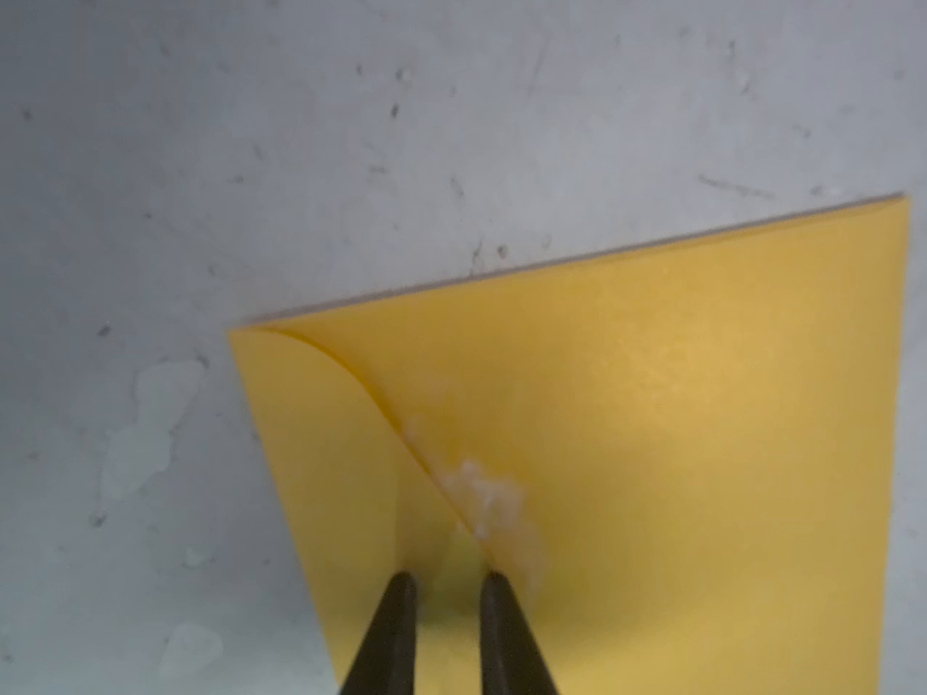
What's the spacing between the jaw tips and the yellow envelope near (618, 424)? No need to be exact.
=> approximately 0.05 m
